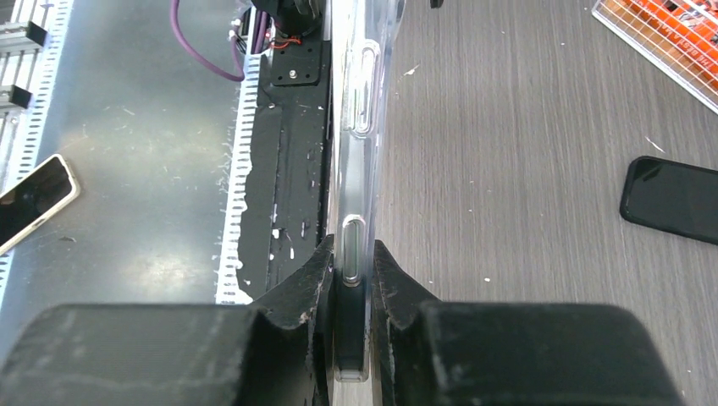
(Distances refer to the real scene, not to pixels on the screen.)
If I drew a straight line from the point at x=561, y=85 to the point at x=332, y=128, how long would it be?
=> 29.2 cm
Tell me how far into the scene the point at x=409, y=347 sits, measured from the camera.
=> 4.5 cm
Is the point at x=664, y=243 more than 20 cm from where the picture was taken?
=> yes
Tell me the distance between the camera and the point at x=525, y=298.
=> 39.9 cm
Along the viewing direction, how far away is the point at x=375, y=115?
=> 8.6 cm
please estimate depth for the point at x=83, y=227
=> 52.3 cm
